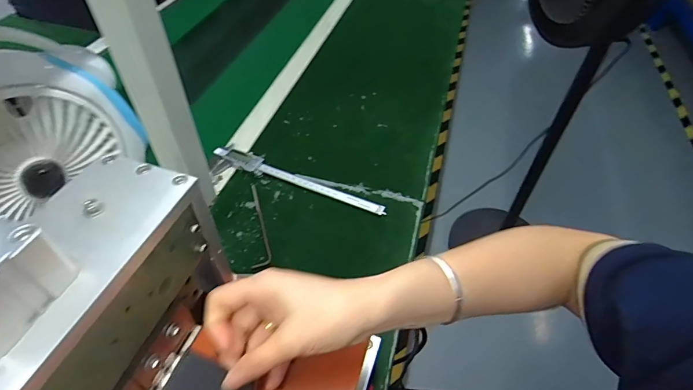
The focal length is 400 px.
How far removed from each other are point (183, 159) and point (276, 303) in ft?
0.924

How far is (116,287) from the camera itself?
0.235 meters

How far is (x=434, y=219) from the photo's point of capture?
1476 millimetres

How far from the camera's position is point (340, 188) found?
606 millimetres

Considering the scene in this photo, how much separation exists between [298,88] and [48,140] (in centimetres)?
43.5

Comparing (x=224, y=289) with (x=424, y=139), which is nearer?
(x=224, y=289)

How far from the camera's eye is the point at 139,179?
27.8 centimetres

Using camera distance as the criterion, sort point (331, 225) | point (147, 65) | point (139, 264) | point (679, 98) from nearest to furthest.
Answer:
point (139, 264), point (147, 65), point (331, 225), point (679, 98)

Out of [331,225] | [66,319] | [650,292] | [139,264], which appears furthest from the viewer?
[331,225]

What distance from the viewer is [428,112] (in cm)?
73.0

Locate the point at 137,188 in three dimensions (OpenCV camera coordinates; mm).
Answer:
(-142, -4, 273)

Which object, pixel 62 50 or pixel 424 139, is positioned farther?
pixel 424 139

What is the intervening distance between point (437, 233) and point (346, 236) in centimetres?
95.1

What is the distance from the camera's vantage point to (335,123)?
721mm

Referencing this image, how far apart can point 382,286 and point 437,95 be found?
1.796 ft

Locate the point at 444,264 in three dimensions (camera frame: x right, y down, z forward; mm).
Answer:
(76, 54, 314)

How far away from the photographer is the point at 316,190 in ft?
1.964

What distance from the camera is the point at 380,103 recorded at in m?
0.754

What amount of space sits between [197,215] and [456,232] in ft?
3.882

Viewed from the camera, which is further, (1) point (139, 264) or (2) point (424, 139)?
(2) point (424, 139)

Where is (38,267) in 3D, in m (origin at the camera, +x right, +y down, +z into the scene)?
(-0.155, 0.036, 0.203)

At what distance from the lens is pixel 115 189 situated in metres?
0.272

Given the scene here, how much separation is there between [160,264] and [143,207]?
0.132ft
